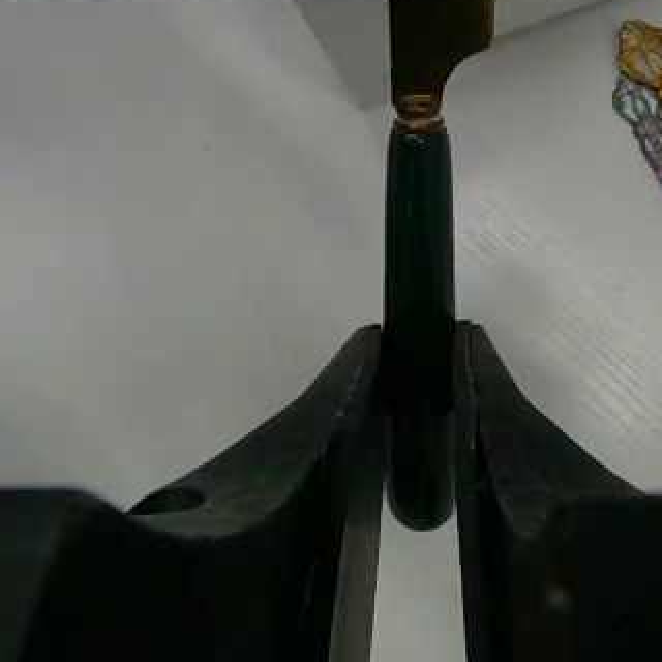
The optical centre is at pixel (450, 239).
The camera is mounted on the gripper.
Operator: What is the position of the dark green handle expressed in the camera frame? Axes: x right, y down, z forward. Answer in mm.
Robot: (-6, 4, 133)
